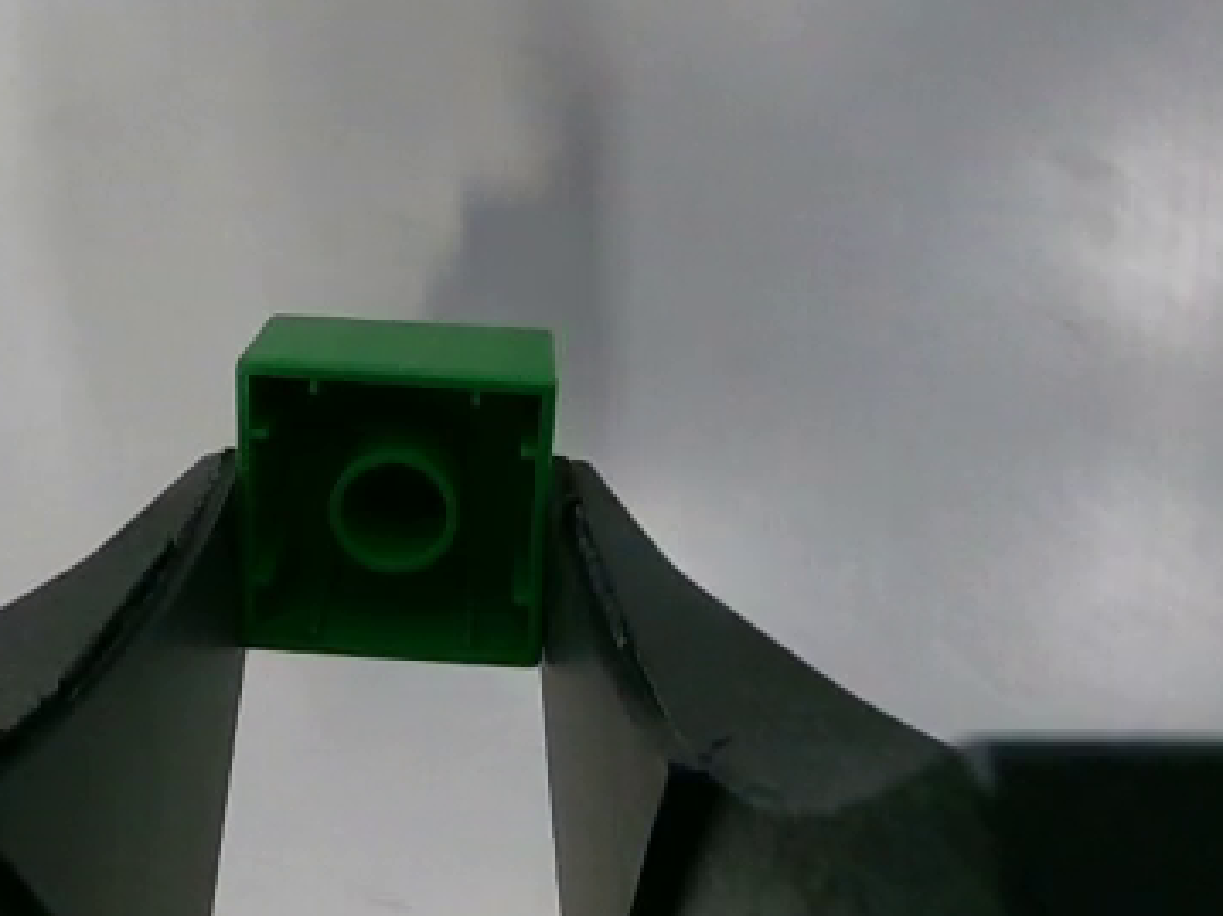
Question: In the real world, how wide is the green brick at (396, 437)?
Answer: 3.0 centimeters

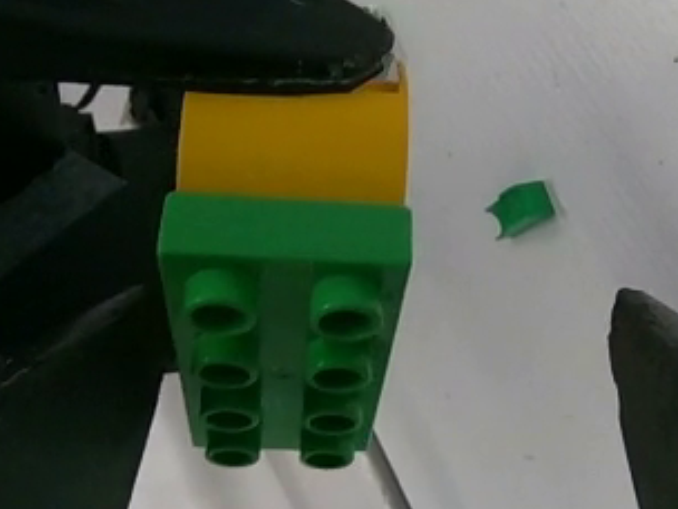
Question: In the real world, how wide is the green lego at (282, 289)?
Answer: 3.1 centimeters

